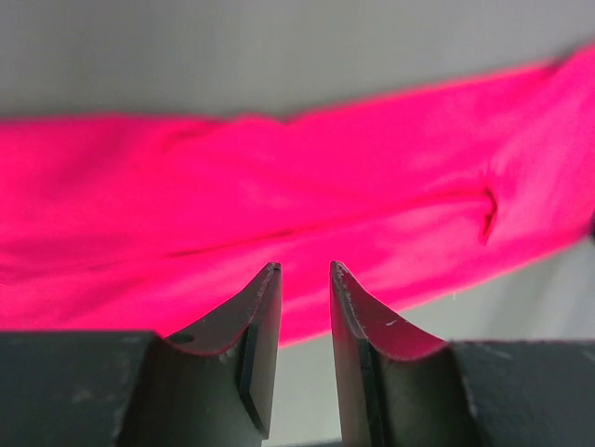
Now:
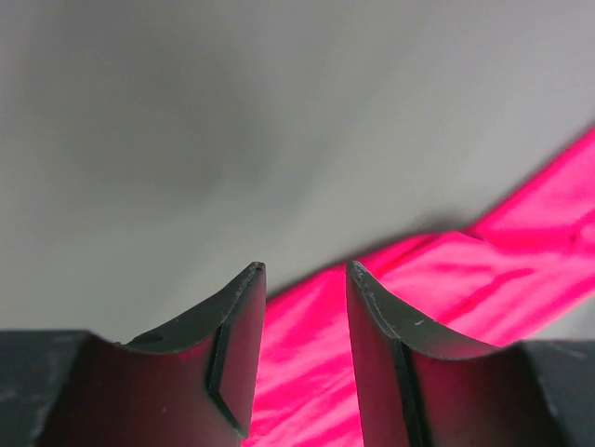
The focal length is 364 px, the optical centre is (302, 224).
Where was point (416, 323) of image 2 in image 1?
on the gripper
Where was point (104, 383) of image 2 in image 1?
on the gripper
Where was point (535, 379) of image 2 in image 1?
on the gripper
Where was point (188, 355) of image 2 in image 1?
on the gripper
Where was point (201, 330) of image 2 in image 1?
on the gripper
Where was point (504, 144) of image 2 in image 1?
[340, 51]
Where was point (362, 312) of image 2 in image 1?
on the gripper
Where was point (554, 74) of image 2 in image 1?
out of view
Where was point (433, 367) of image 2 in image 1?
on the gripper
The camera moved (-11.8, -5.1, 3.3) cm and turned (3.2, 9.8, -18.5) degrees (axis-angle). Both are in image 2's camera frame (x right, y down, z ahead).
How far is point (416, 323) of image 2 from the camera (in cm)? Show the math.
Same point in image 1: it moves with the camera, so can't triangulate
Depth by eye ≈ 8.4 cm
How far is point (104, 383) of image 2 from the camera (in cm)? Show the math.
Same point in image 1: it moves with the camera, so can't triangulate
Depth by eye ≈ 4.0 cm
